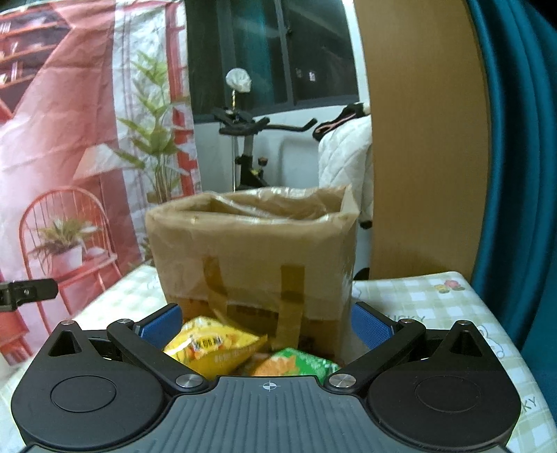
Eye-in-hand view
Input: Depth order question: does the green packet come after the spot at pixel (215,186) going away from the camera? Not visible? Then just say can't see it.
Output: nope
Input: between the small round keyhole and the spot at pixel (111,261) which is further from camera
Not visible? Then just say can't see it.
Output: can't see it
